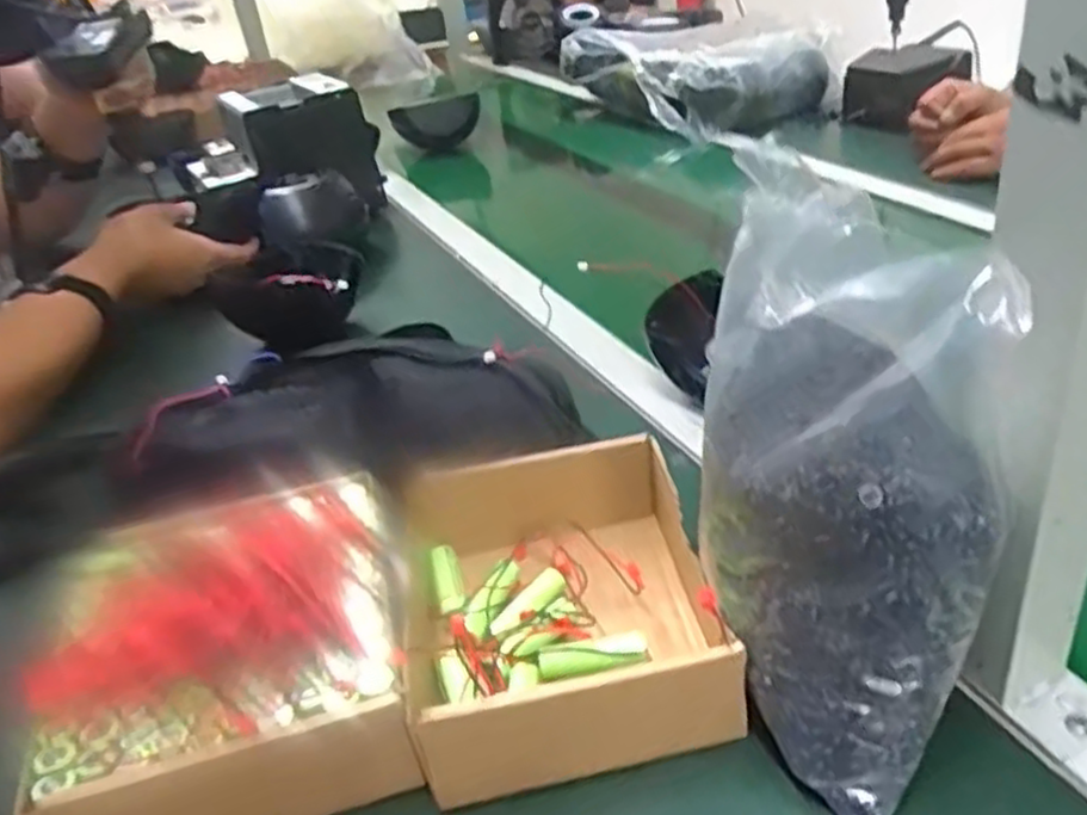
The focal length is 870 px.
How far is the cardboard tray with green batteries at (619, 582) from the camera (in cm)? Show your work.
Edge pixels: (407, 725), (741, 644)
True size ≈ 16.1 cm
Size in the image = √((741 - 407)² + (725 - 644)²) = 344 px
Distance = focal length · true size / size in the image = 870 · 16.1 / 344 = 40.7 cm
